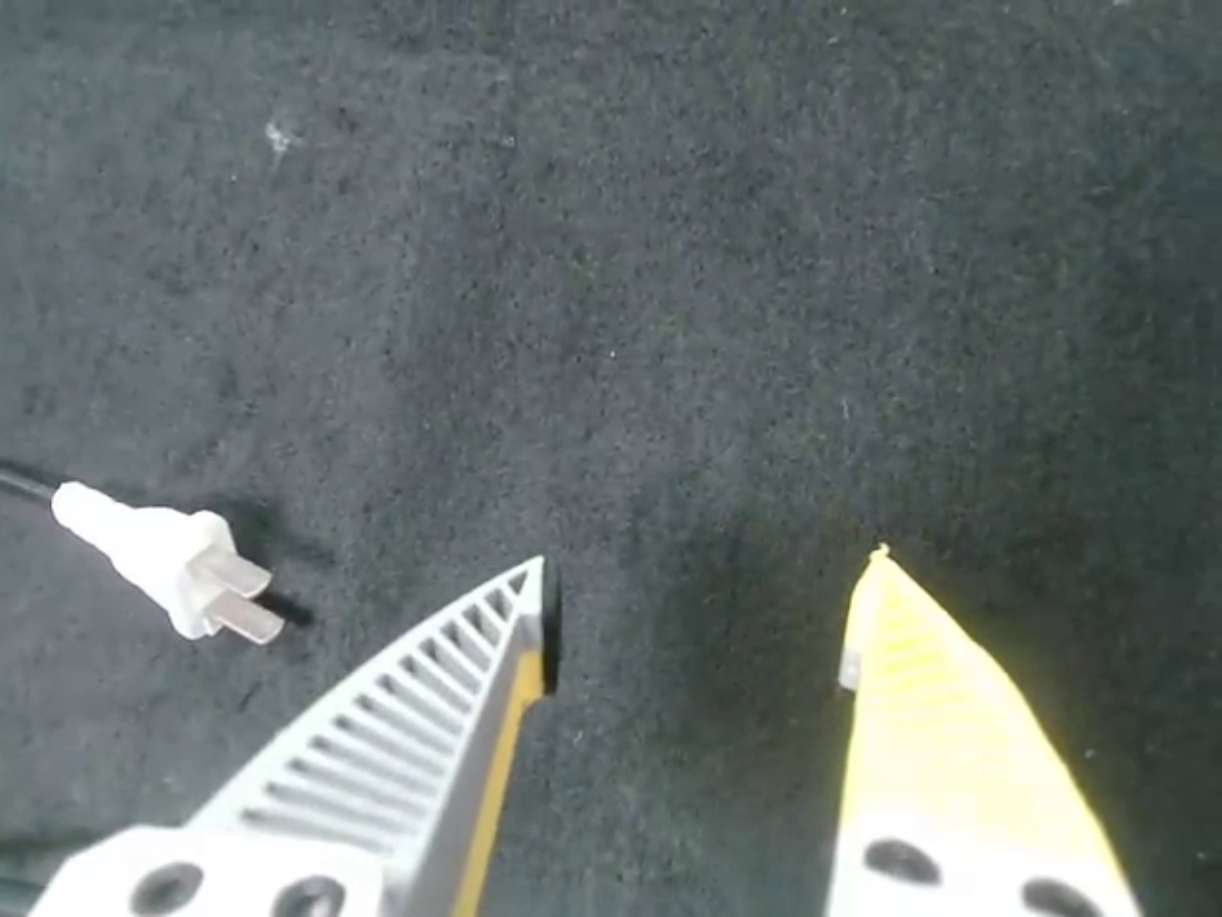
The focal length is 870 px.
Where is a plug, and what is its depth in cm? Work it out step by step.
Pixel: (163, 570)
Opposite edges: (142, 589), (213, 512)
Size in the image = √((213 - 142)² + (589 - 512)²) = 105 px
Real size ≈ 2.0 cm
Distance from the camera = focal length × real size / size in the image = 870 × 2.0 / 105 = 16.6 cm
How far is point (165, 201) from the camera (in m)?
0.18
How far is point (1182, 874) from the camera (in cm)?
14.9
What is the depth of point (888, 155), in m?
0.17
